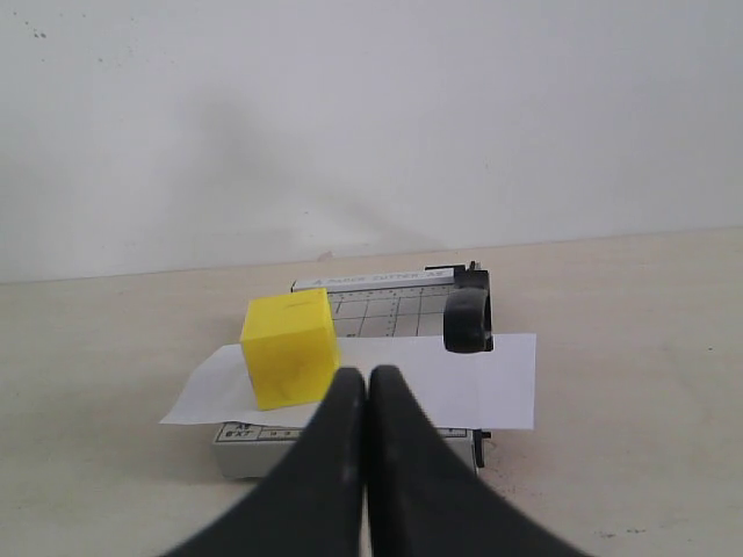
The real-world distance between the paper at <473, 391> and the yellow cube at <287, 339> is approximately 13cm.
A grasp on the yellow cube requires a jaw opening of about 6cm.
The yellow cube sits 39cm from the camera.
